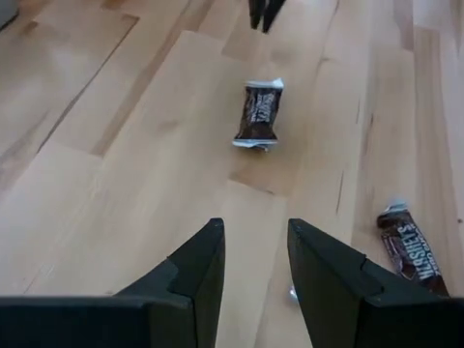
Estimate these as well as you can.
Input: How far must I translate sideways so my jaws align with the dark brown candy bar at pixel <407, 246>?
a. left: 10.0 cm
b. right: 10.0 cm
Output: b
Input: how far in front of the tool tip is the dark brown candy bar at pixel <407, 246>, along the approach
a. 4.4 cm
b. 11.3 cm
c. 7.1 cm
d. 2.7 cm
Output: c
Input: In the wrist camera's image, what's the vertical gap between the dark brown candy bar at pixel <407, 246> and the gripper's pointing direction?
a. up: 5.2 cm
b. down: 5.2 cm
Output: b
